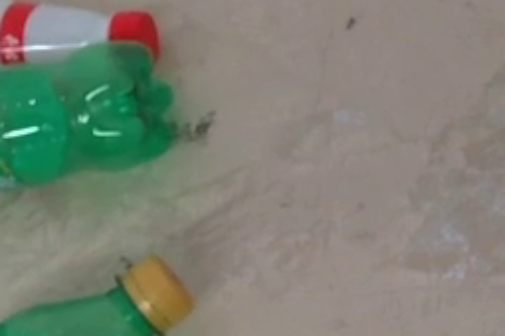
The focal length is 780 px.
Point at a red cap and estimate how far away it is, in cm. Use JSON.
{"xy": [129, 26], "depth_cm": 40.3}
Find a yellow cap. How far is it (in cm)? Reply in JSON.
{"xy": [151, 283], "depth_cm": 31.0}
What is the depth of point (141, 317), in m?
0.31
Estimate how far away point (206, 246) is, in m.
0.36
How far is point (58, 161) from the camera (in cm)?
36.6
